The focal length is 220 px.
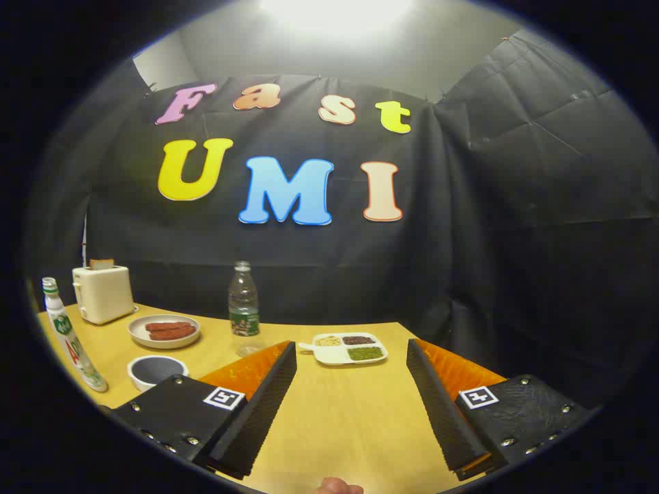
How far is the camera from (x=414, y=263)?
0.893 m

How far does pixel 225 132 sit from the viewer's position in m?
0.762

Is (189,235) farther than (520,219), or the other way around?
(189,235)

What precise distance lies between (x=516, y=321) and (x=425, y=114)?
1243 millimetres

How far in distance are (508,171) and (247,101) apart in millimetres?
1168

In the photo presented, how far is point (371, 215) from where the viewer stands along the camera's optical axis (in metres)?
0.862

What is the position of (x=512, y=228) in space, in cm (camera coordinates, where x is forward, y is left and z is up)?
(58.6, -62.3, 8.4)

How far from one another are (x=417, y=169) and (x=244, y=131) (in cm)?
79.0

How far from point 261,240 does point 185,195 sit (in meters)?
0.378

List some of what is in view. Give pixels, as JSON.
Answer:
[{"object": "small white bowl", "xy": [152, 371]}]

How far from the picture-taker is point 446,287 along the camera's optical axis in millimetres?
859

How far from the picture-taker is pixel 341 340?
1.398ft

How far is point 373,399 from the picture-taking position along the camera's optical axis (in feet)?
0.801

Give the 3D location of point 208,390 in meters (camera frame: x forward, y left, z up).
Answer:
(0.065, 0.054, -0.067)

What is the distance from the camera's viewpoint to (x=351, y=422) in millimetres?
193

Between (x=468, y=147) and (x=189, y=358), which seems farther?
(x=468, y=147)

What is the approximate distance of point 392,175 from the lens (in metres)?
0.896
